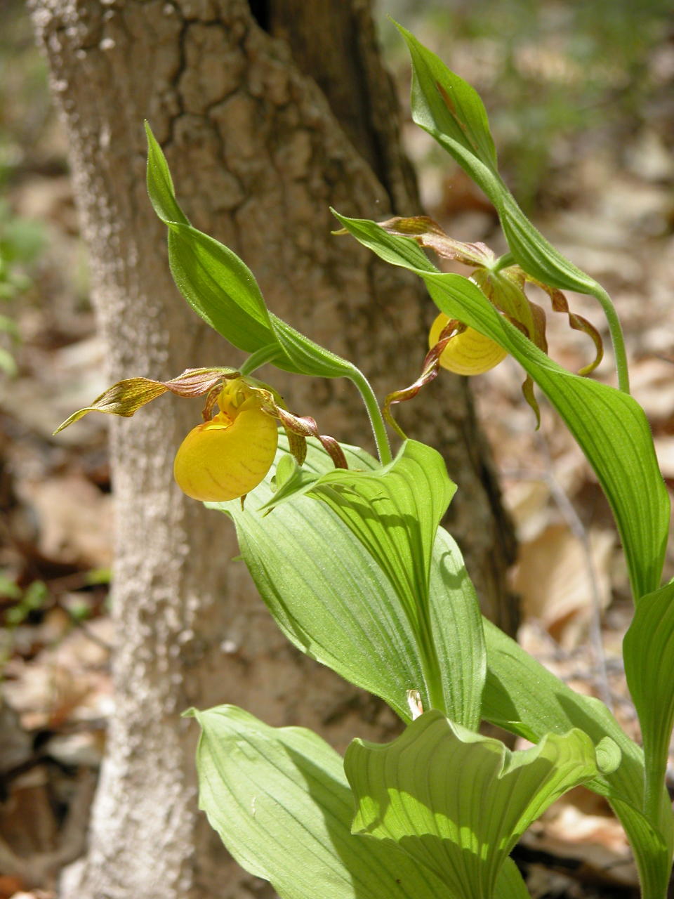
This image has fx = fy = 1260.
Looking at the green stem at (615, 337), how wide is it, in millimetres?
approx. 3 mm
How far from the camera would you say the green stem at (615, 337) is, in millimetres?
approx. 384 mm
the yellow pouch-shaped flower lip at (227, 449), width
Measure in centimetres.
approx. 2.4 cm
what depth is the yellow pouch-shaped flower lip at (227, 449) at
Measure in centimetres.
approx. 35.7 cm
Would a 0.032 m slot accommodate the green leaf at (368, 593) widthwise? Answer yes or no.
no
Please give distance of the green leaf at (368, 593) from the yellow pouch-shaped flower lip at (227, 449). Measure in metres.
approx. 0.092 m
